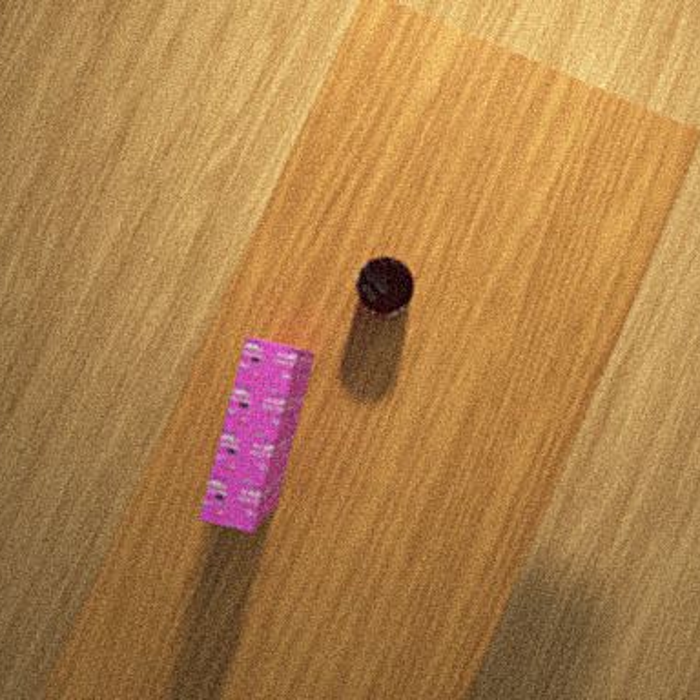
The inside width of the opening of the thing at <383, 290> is 72 millimeters.
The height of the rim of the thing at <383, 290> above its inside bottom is 59 millimeters.
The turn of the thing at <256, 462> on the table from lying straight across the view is 76 deg.
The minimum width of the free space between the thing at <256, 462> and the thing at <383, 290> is 89 millimeters.
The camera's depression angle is 84 deg.
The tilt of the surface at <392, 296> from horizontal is 0 deg.
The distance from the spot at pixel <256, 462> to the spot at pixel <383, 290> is 278 millimeters.
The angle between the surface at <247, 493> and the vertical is 90 deg.
